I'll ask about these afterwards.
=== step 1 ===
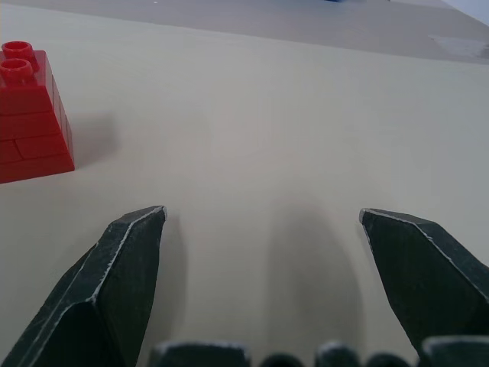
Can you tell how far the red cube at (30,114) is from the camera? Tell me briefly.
The red cube at (30,114) sits 10.9 cm from the camera.

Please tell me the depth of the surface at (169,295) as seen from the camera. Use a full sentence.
By my estimate, the surface at (169,295) is 9.6 cm from the camera.

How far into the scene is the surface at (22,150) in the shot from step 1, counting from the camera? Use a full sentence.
From where the picture was taken, the surface at (22,150) in the shot from step 1 is about 11.6 cm away.

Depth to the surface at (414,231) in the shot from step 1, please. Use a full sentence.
Measured from the camera, the surface at (414,231) in the shot from step 1 is 7.3 cm away.

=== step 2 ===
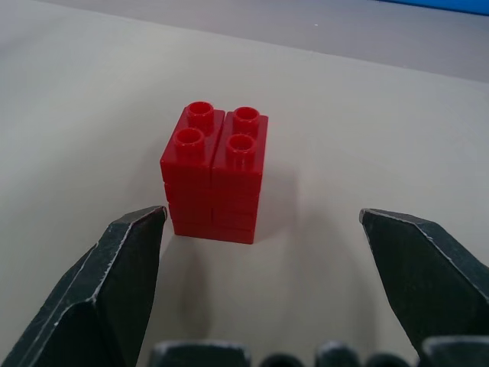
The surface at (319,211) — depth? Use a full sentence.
By my estimate, the surface at (319,211) is 12.7 cm from the camera.

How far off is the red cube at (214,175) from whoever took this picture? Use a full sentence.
From the viewpoint of this photo, the red cube at (214,175) is 9.3 cm away.

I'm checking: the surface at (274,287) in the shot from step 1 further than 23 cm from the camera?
No

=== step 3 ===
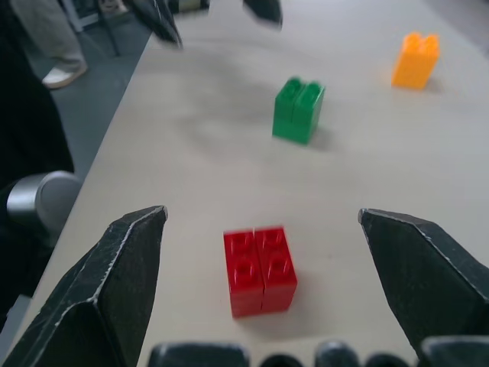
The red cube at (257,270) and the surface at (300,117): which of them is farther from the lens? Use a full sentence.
Of the two, the red cube at (257,270) and the surface at (300,117), the farther is the surface at (300,117).

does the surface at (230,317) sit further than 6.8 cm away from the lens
Yes

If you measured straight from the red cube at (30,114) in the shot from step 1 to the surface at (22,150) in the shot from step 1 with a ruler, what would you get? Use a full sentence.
The real-world distance between the red cube at (30,114) in the shot from step 1 and the surface at (22,150) in the shot from step 1 is approximately 1.6 cm.

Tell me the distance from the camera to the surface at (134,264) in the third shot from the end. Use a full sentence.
The surface at (134,264) in the third shot from the end lies at roughly 7.2 cm from the camera.

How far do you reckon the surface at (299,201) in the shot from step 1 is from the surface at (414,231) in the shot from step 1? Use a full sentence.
The surface at (299,201) in the shot from step 1 and the surface at (414,231) in the shot from step 1 are 6.0 cm apart.

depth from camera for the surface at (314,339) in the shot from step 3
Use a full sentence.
Measured from the camera, the surface at (314,339) in the shot from step 3 is 15.5 cm away.

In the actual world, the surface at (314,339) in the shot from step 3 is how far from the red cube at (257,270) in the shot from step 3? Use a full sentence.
distance from the surface at (314,339) in the shot from step 3 to the red cube at (257,270) in the shot from step 3 is roughly 5.2 cm

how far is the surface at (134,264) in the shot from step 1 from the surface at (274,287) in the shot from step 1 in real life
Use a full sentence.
The straight-line distance between the surface at (274,287) in the shot from step 1 and the surface at (134,264) in the shot from step 1 is 5.0 cm.

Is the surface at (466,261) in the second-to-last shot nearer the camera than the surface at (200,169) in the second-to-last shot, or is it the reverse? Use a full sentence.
Of the surface at (466,261) in the second-to-last shot and the surface at (200,169) in the second-to-last shot, the lower depth value goes to the surface at (466,261) in the second-to-last shot.

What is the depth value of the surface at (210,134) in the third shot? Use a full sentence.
From where the picture was taken, the surface at (210,134) in the third shot is about 26.0 cm away.

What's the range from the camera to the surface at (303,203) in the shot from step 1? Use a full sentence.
The estimated depth of the surface at (303,203) in the shot from step 1 from the camera is 13.0 cm.

